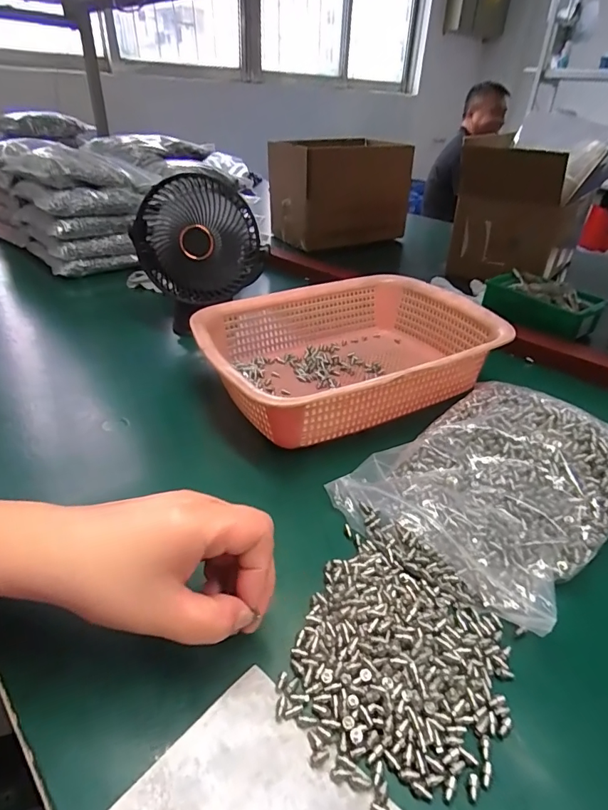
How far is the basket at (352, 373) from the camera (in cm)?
49.7
